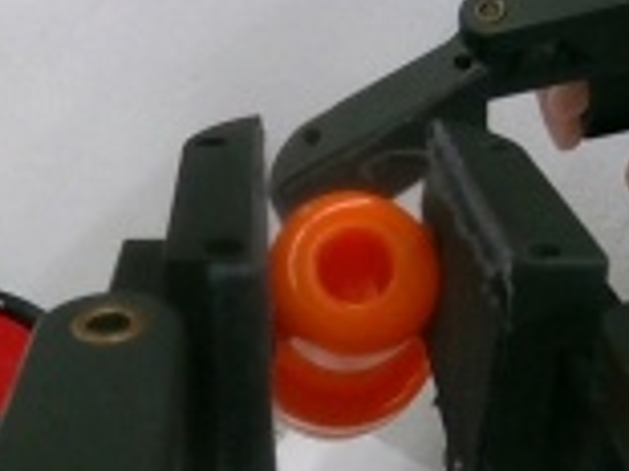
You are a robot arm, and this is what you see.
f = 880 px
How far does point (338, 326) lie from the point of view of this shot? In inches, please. about 4.0 inches
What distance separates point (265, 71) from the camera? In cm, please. about 31.6 centimeters
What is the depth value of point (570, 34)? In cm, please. about 14.6 centimeters
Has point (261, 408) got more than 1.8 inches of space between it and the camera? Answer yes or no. yes
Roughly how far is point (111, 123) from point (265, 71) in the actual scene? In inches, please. about 2.5 inches
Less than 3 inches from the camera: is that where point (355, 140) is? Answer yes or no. no
